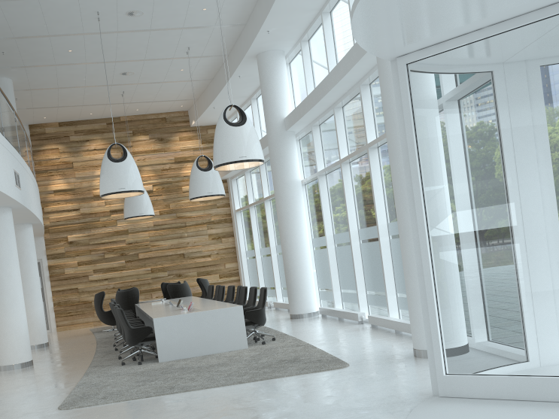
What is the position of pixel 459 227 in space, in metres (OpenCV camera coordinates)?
(1.58, 0.16, 5.94)

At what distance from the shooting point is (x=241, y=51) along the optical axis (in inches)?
631

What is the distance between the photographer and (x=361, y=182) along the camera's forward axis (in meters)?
12.7

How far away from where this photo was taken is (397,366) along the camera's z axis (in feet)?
25.6

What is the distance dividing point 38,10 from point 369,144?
6.80 metres

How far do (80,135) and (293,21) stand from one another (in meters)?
10.4

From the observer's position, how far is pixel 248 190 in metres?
20.9

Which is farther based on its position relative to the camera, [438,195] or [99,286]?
[99,286]

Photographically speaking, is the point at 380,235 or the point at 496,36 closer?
the point at 496,36

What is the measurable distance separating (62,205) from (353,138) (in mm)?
11959

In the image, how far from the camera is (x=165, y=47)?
1604 cm

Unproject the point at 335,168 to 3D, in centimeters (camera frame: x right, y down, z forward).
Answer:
(115, -83, 1401)

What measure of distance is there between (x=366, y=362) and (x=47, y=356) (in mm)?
8293

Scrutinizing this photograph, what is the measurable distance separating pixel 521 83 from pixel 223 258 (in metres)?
17.4

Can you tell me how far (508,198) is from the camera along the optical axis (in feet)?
18.6

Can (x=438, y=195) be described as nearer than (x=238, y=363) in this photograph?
Yes

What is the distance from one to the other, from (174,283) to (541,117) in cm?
1607

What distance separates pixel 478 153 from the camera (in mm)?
5828

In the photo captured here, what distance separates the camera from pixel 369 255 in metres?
12.7

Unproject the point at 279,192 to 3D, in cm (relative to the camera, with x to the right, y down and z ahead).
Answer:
(0, -39, 1543)

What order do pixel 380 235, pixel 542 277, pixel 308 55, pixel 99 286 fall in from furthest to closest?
pixel 99 286 > pixel 308 55 > pixel 380 235 > pixel 542 277

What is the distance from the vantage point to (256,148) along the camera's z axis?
11.2m

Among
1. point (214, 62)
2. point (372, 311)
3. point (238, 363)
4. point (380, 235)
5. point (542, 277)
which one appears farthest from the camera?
point (214, 62)
